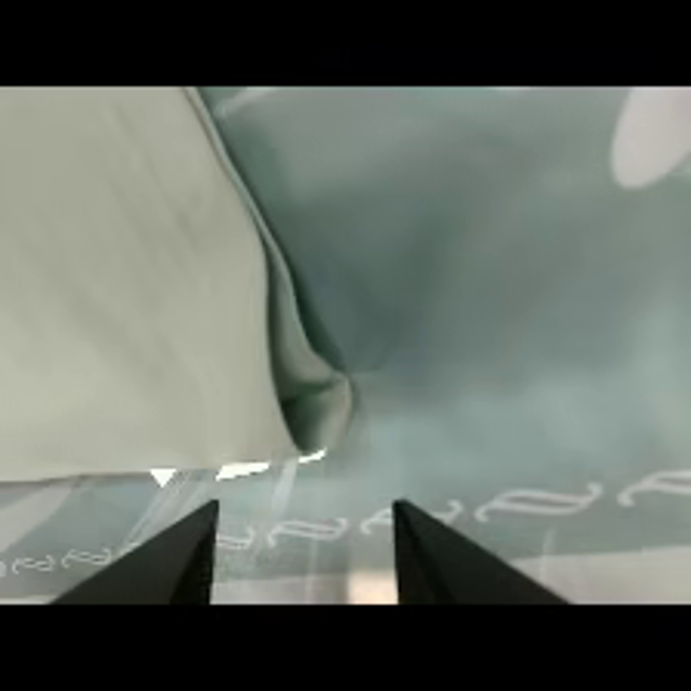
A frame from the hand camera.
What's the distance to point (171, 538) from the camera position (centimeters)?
Approximately 16.4 centimetres.
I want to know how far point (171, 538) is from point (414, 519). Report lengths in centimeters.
Roughly 6.1 centimetres.
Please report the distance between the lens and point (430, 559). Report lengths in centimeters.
Close to 15.8 centimetres.
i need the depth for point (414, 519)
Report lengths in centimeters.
Close to 17.9 centimetres.
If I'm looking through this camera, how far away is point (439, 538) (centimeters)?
Roughly 16.6 centimetres.
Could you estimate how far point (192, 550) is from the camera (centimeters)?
That's 16.0 centimetres.
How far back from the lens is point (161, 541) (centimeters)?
It's about 16.2 centimetres away.
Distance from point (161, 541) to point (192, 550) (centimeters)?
That's roughly 0.8 centimetres.
